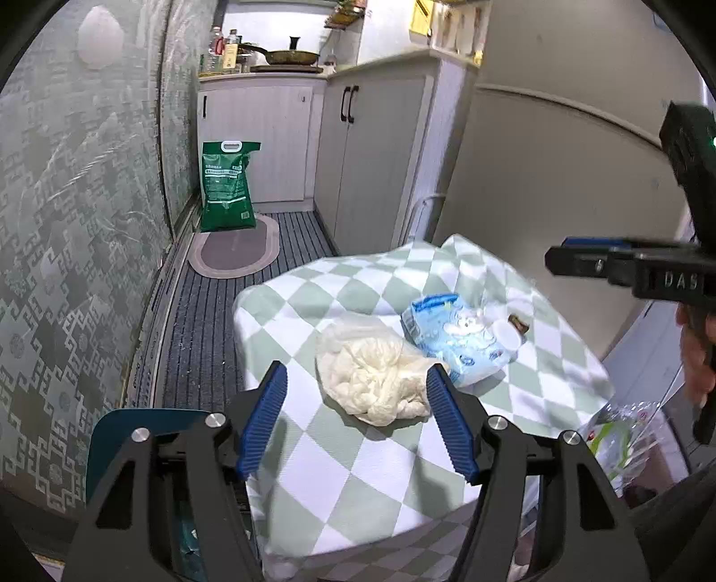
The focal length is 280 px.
between the blue-and-white wrapper near <452, 331> and the green-and-white checkered cloth near <340, 475> which is further from camera -> The blue-and-white wrapper.
Assess if the oval mat near <235, 246> is at a larger distance from the camera than the small brown scrap near <519, 323>. Answer yes or no. -> Yes.
Please tell me the depth of the green sack near <226, 186> as seen from the camera. -> 1.051 meters.
which one closer to camera, the surface at <444, 300> or the surface at <277, 270>? -> The surface at <444, 300>.
Which one is more distant from the lens: the surface at <158, 359> or the surface at <390, 296>? -> The surface at <158, 359>.
Roughly how far is the green-and-white checkered cloth near <340, 475> from the small brown scrap near <519, 323> in the actual scene? -> 0.191 meters.
